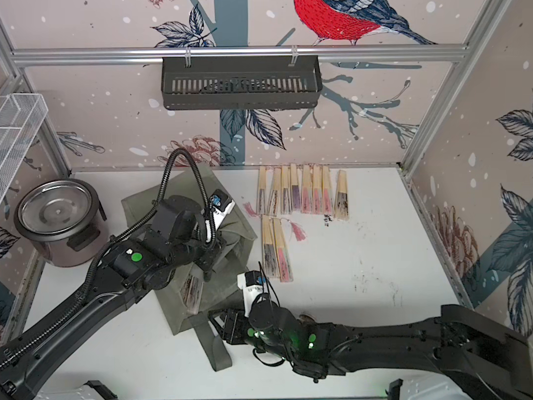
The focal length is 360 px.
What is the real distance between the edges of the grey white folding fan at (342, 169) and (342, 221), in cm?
20.2
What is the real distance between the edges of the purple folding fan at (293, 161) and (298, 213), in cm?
21.1
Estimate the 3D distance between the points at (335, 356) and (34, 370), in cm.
43.4
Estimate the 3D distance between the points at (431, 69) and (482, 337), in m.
0.781
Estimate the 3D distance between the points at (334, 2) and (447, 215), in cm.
68.4
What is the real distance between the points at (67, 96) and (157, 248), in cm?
72.6
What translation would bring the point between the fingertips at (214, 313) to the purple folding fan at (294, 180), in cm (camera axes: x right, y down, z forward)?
26.2, -31.6, 38.8
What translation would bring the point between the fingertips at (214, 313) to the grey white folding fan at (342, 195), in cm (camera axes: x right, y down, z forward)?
40.6, -26.8, 34.8
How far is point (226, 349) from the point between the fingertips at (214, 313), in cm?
11.1
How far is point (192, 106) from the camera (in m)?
0.940
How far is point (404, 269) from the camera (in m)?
0.978
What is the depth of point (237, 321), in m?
0.702
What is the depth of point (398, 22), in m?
0.910
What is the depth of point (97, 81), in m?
1.036
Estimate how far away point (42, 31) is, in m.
0.909
